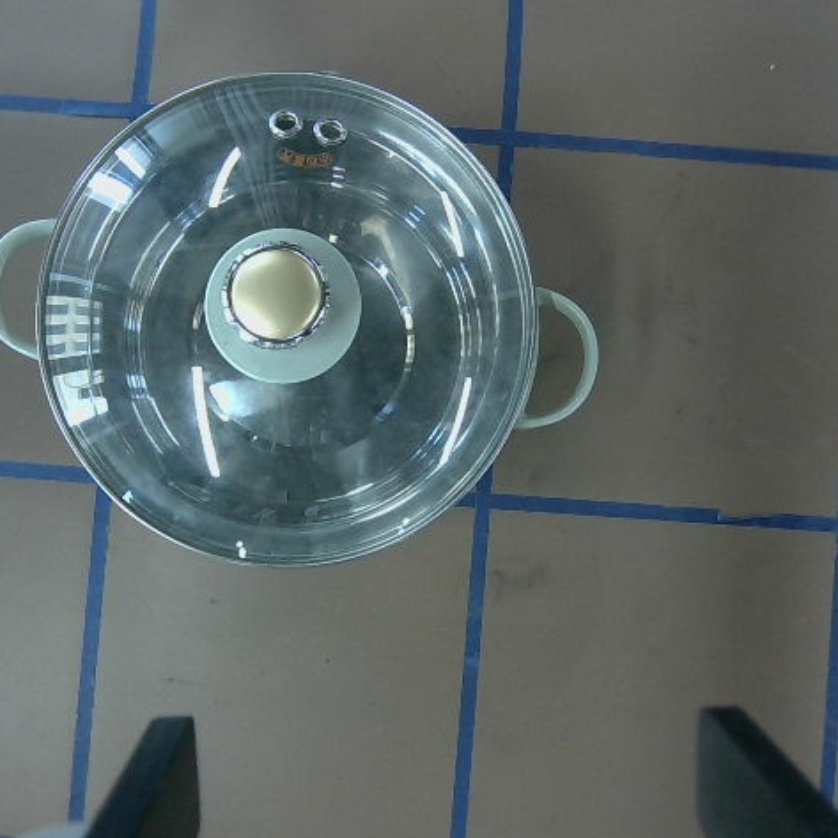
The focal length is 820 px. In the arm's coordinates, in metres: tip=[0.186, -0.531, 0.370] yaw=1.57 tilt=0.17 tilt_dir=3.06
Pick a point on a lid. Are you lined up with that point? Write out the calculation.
Lid: pixel (287, 314)
Going straight down, the gripper lands at: (394, 561)
Offset right in the picture ≈ -0.046 m
Offset up in the picture ≈ 0.118 m
Picture right, in the arm's axes = (cos(yaw), sin(yaw)) = (cos(1.57), sin(1.57)) = (0.001, 1.000)
Picture up, in the arm's axes = (-sin(yaw), cos(yaw)) = (-1.000, 0.001)
Move = offset right · picture right + offset up · picture up = -0.046 · (0.001, 1.000) + 0.118 · (-1.000, 0.001) = (-0.118, -0.046) m
Goal = tip + move = (0.186, -0.531) + (-0.118, -0.046) = (0.068, -0.577) m
Length of the move = √((-0.118)² + (-0.046)²) = 0.127 m
Lined up (within 0.02 m)? 0.127 ≥ 0.02, so no
